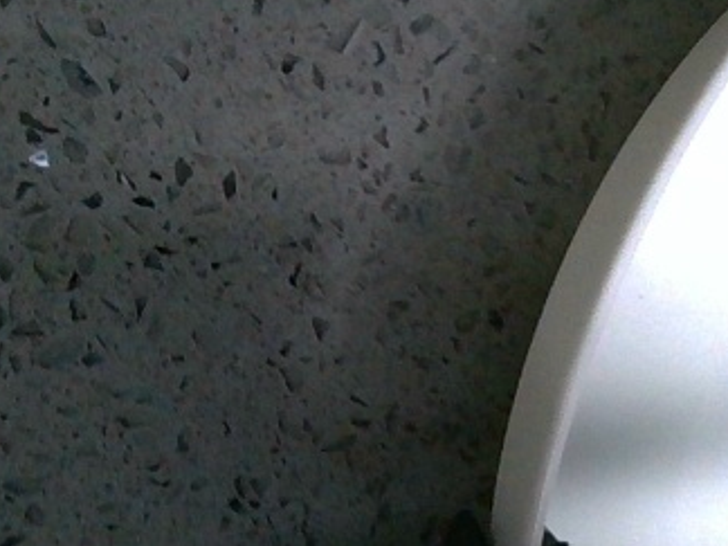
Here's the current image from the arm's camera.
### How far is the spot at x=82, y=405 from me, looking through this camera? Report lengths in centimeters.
8.6 cm

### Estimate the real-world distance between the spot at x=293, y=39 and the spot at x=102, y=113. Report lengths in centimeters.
2.0 cm

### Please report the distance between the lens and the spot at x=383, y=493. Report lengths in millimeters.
101 mm

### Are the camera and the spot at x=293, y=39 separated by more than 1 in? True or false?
true

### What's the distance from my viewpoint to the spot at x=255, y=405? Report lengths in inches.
3.7 in

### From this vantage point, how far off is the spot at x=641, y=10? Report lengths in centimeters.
11.1 cm

